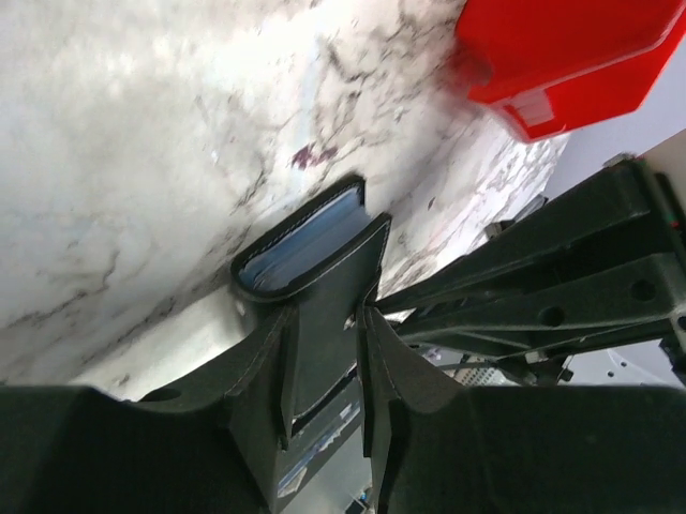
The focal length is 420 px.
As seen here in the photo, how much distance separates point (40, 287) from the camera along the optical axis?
99 mm

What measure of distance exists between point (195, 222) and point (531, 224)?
13.1cm

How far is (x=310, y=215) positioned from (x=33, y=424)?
0.457 ft

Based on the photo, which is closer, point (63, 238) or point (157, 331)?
point (63, 238)

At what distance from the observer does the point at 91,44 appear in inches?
3.21

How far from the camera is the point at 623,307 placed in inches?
5.89

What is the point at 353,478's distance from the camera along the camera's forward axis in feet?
2.079

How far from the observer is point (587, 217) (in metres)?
0.160

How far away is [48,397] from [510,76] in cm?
19.3

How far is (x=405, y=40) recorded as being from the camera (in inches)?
6.45

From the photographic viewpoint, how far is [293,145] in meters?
0.144

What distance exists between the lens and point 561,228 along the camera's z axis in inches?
6.55

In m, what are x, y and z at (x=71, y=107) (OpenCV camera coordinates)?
(-0.056, -0.031, 0.084)

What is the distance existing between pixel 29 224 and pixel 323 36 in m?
0.095

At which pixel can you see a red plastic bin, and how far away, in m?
[568,55], 0.161 m

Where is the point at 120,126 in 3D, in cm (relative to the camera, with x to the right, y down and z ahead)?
(-5.1, -3.1, 9.4)

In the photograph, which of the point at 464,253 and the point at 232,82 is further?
the point at 464,253

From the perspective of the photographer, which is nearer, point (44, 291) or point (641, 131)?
point (44, 291)
